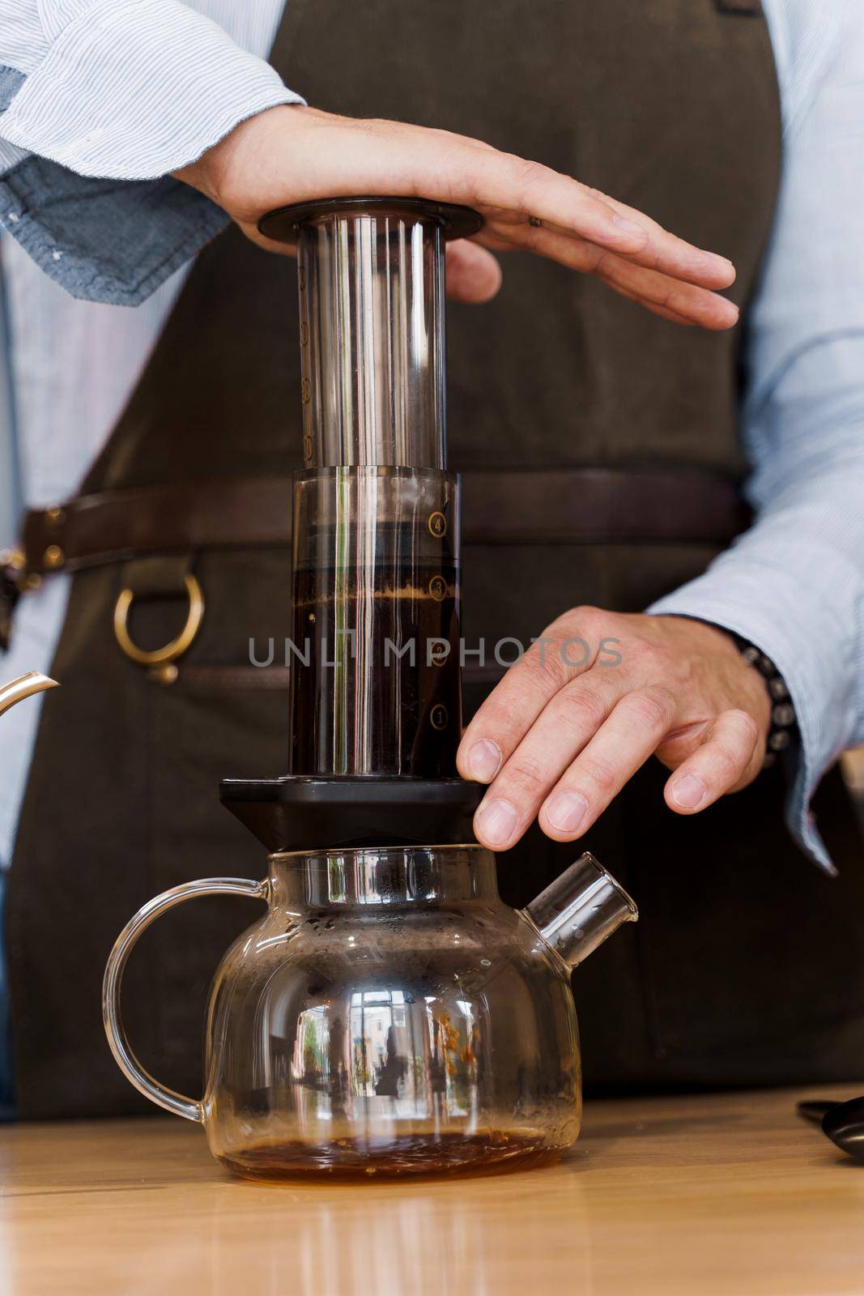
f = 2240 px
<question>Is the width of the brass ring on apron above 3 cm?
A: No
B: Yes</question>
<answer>B</answer>
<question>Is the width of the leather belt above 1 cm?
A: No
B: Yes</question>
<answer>B</answer>
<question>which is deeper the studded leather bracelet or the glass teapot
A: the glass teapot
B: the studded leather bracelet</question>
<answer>B</answer>
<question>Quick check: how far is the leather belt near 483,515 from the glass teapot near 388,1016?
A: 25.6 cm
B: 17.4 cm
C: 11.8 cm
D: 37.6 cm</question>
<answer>D</answer>
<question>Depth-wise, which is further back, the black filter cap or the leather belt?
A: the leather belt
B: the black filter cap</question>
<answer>A</answer>
